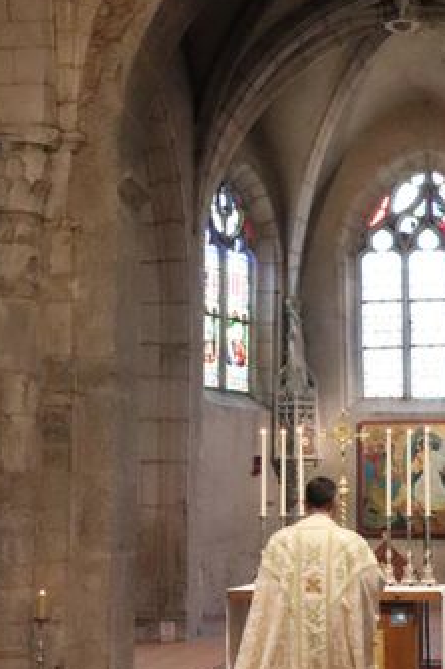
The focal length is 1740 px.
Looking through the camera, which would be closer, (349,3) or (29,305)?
(29,305)

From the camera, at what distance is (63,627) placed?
13128mm

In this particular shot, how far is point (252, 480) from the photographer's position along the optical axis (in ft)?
76.9

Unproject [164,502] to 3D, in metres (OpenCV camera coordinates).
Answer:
(-0.62, 1.77, 18.62)

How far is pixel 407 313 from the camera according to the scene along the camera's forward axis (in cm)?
2545

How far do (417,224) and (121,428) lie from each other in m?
12.6

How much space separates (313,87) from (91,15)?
969 cm

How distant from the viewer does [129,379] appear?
45.9 ft

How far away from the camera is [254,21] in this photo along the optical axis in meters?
17.3

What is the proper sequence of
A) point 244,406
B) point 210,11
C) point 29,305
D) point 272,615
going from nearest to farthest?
point 272,615, point 29,305, point 210,11, point 244,406

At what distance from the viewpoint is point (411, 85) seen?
81.2 feet

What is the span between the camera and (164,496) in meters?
18.6

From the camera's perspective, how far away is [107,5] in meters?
13.5

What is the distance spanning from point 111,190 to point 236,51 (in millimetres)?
4622

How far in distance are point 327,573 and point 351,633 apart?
1.01 feet

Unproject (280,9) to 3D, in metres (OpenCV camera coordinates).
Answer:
(0.62, -3.41, 18.01)

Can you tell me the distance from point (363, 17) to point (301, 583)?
1140 cm

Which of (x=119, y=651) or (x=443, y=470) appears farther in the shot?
(x=443, y=470)

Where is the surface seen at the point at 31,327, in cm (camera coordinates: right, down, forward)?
(-144, -5, 1312)

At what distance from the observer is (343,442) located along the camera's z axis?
11799 mm

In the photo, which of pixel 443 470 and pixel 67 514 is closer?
pixel 67 514

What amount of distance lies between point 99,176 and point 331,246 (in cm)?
1240

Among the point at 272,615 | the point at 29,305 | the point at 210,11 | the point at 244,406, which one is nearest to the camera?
the point at 272,615
